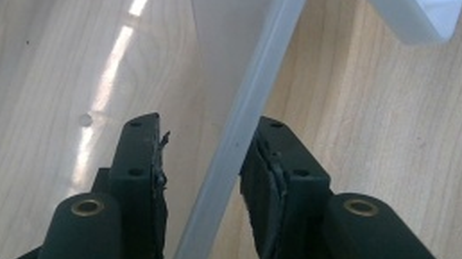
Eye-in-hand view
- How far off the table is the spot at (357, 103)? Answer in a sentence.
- Its height is 0.0 cm.
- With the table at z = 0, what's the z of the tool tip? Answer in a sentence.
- The drop is 5.4 cm.
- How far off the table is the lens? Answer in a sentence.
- The camera is at 16.4 cm.
